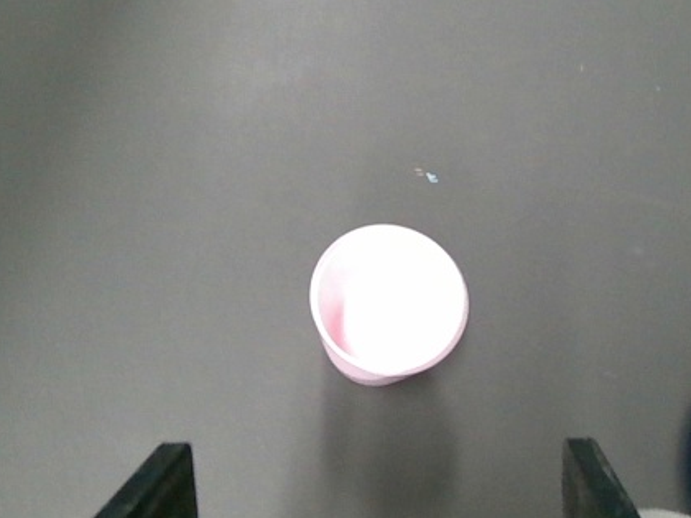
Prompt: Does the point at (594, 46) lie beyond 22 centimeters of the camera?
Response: yes

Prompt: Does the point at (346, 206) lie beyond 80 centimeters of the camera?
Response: no

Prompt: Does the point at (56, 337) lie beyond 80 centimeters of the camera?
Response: no

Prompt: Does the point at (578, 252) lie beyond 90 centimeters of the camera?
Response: no

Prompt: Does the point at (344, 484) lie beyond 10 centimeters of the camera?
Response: yes

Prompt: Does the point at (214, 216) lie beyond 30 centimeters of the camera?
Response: yes

